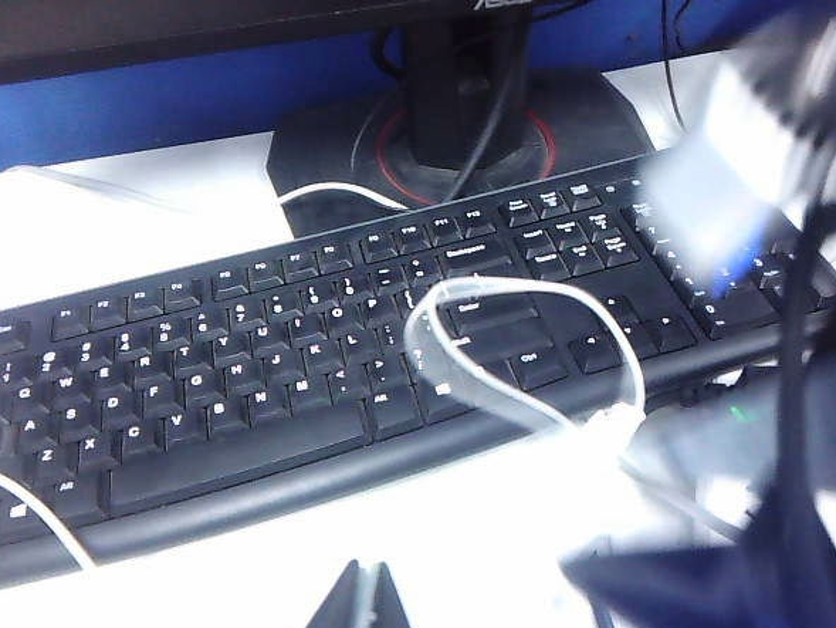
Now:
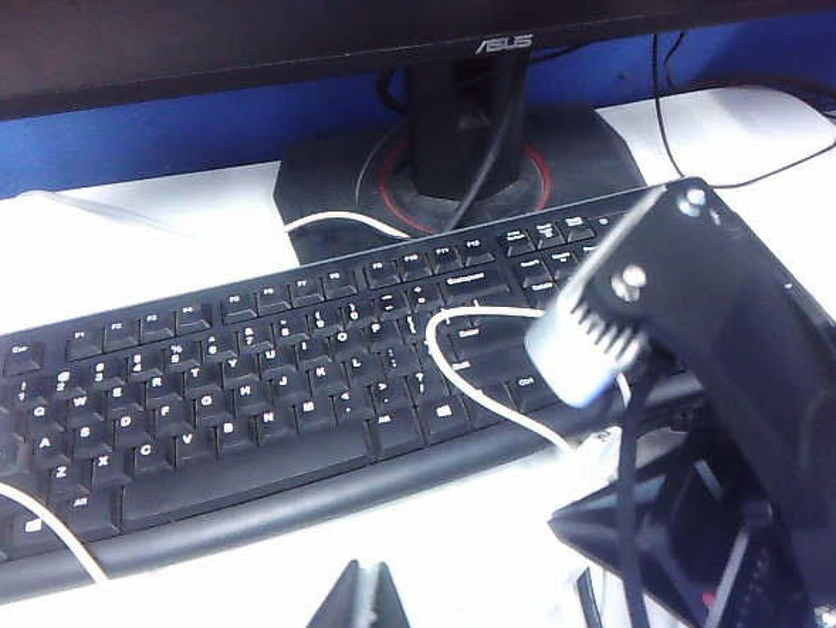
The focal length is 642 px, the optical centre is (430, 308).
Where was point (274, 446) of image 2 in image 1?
[267, 427]
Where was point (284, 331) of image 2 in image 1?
[277, 308]
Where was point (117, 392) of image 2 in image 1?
[104, 373]
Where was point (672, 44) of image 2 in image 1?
[682, 1]
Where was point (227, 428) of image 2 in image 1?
[218, 408]
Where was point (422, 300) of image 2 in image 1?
[420, 274]
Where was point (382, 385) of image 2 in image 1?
[379, 363]
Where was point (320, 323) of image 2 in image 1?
[314, 298]
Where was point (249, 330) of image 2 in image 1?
[240, 306]
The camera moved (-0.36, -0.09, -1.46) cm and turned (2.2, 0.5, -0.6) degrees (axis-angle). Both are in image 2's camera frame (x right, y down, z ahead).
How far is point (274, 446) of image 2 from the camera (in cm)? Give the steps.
In image 1: (267, 427)
Lens distortion: small
Corrected for the turn = (267, 427) rotated by (-2.2, -0.5, 0.6) degrees = (258, 451)
Parallax in x = 258 - 274 = -16 px
Pixels from centre = 258 - 430 = -172 px
Depth = (focal length · move right - pixels from centre · move ahead) / parallax = (642 · (-0.36) - (-172) · (-1.46)) / (-16) = (-231.12 - 251.12) / (-16) = -482.24 / (-16) = 30.1 cm
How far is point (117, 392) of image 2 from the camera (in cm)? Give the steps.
In image 1: (104, 373)
Lens distortion: small
Corrected for the turn = (104, 373) rotated by (-2.2, -0.5, 0.6) degrees = (95, 395)
Parallax in x = 95 - 117 = -22 px
Pixels from centre = 95 - 430 = -335 px
Depth = (focal length · move right - pixels from centre · move ahead) / parallax = (642 · (-0.36) - (-335) · (-1.46)) / (-22) = (-231.12 - 489.1) / (-22) = -720.22 / (-22) = 32.7 cm
